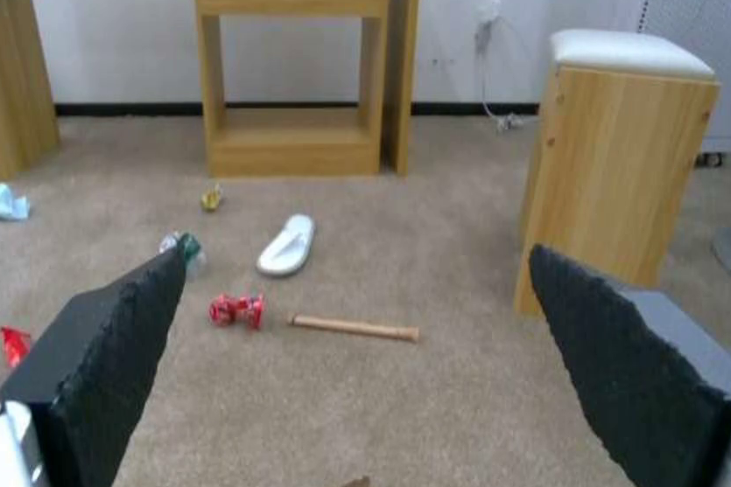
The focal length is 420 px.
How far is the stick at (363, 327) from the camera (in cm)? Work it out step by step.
Real size ≈ 26.2 cm
Edge pixels: (289, 317), (419, 335)
Size in the image = √((419 − 289)² + (335 − 317)²) = 131 px
Depth = focal length × real size ÷ size in the image = 420 × 26.2 ÷ 131 = 84.0 cm
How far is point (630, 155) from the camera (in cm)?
73.4
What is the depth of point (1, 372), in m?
0.756
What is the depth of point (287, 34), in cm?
187.8
